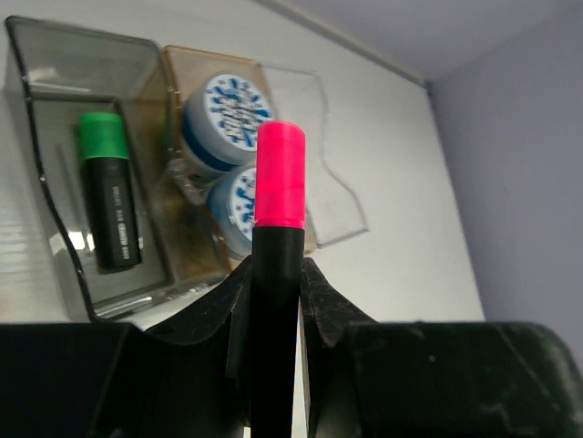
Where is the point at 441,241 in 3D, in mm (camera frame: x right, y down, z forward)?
(237, 27, 571)

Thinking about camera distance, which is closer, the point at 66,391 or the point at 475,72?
the point at 66,391

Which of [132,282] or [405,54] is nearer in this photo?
[132,282]

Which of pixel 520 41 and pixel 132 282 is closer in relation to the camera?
pixel 132 282

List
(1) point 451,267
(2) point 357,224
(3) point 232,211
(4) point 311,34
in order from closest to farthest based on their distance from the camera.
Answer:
(3) point 232,211 < (2) point 357,224 < (4) point 311,34 < (1) point 451,267

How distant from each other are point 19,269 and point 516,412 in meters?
0.249

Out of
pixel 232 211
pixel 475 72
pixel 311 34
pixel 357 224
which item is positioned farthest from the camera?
pixel 475 72

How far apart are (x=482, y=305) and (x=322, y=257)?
45.9 centimetres

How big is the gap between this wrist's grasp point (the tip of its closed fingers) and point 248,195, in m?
0.096

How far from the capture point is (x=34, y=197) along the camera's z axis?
0.217m

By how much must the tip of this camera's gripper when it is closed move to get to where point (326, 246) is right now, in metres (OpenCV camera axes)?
(0.041, 0.008, 0.236)

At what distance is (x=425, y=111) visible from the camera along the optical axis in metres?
0.659

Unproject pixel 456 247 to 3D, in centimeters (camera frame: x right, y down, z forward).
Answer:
(27.7, 4.0, 60.5)

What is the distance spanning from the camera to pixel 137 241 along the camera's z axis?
239mm

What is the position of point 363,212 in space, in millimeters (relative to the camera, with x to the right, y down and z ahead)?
(87, -15, 447)

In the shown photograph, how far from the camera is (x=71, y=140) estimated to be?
238 mm

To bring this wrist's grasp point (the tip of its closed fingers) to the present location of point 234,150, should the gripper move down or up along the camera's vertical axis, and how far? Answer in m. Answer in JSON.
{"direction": "up", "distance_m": 0.066}

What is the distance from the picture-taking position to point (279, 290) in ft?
0.355

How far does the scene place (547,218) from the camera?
1.970 feet

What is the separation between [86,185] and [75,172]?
1.3 centimetres

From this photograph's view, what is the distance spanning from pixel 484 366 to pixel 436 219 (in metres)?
0.587

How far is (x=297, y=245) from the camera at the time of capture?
11.3cm

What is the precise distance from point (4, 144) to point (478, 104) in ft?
2.397

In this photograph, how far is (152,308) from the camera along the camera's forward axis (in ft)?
0.814

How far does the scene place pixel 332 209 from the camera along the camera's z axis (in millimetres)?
408

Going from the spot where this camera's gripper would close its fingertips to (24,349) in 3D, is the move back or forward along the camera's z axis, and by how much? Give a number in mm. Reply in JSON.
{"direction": "back", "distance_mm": 116}

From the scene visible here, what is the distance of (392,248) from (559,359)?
44.9 cm
